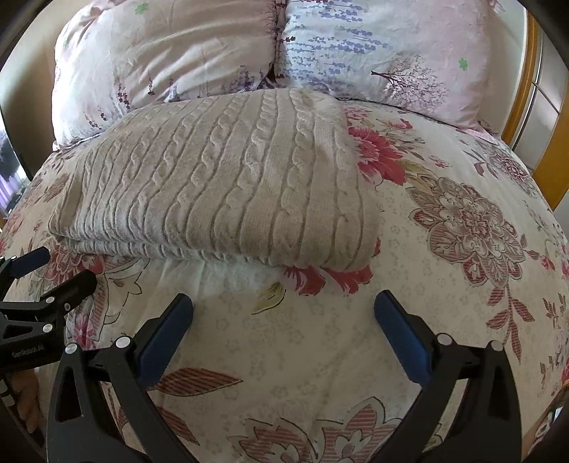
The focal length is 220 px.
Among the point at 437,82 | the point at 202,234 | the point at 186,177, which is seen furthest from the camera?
the point at 437,82

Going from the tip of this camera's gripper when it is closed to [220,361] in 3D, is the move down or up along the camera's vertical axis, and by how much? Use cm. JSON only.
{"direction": "down", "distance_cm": 2.6}

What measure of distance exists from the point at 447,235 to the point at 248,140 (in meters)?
0.16

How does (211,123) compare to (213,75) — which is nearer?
(211,123)

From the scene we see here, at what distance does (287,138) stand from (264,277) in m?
0.09

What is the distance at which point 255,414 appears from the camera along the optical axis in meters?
0.07

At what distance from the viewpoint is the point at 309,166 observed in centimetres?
11.6

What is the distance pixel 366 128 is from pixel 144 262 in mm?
265

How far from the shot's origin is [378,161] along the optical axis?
186 millimetres

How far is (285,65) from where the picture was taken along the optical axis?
0.863ft

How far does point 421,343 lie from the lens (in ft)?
0.20

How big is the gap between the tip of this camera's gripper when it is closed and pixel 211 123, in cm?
12.5

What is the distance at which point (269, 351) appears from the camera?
0.304 ft

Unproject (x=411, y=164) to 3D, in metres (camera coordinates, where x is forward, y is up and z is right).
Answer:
(0.188, 0.069, 0.131)

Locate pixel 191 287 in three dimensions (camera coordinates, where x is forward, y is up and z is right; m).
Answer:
(0.113, -0.032, -0.052)

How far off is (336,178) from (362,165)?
91 mm

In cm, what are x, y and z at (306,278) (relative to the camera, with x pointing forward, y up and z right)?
(11.6, -2.5, 1.2)

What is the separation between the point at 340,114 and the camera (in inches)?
6.08

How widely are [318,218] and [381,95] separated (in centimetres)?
31.4

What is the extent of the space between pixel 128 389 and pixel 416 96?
0.42 metres

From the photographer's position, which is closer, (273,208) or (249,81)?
(273,208)

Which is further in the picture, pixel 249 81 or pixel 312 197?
pixel 249 81

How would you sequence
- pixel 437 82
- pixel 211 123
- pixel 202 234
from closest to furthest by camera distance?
pixel 202 234
pixel 211 123
pixel 437 82

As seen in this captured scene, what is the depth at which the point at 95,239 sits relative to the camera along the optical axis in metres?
0.11

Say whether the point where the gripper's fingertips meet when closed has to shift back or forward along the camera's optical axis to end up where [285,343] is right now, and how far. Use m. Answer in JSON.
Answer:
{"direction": "back", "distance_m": 0.034}

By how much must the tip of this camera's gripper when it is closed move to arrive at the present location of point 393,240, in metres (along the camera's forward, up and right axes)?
(0.002, 0.031, 0.071)

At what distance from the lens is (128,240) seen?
0.10 metres
